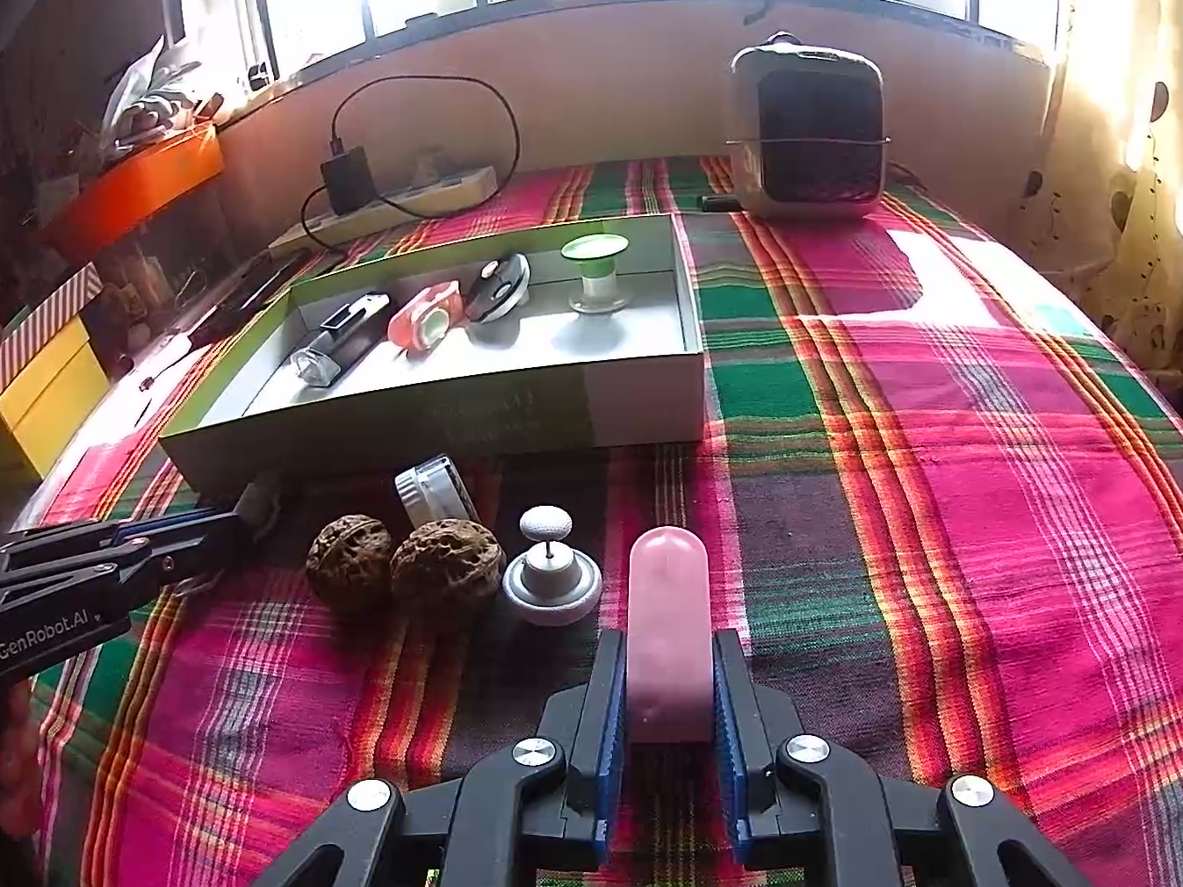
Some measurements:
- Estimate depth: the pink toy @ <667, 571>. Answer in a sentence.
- Relative to the camera, the pink toy @ <667, 571> sits at a depth of 12.1 cm.
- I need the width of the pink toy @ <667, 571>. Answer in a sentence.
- The true width of the pink toy @ <667, 571> is 1.8 cm.
